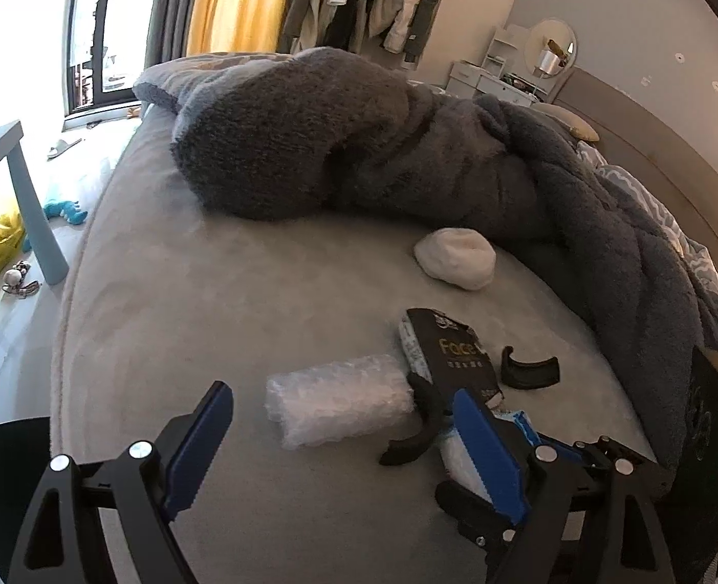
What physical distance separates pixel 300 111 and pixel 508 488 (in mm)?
213

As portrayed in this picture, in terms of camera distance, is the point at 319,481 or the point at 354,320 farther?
the point at 354,320

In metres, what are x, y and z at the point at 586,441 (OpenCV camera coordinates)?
(0.184, 0.116, 0.181)

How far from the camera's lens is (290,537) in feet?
0.320

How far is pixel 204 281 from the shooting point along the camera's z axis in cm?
17.6

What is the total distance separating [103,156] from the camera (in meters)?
0.971

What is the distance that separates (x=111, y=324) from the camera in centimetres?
13.7

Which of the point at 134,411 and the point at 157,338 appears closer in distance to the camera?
the point at 134,411

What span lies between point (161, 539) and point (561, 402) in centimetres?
26.3

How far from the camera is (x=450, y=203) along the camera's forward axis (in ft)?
0.845

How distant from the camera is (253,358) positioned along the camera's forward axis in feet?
0.500

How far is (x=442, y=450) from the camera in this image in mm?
137

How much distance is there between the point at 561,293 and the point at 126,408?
417mm

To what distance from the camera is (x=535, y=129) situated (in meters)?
0.283

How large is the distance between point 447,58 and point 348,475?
2.509 metres

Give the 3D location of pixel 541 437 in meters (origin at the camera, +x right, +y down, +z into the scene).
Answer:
(0.117, 0.090, 0.159)

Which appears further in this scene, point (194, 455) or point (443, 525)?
point (443, 525)
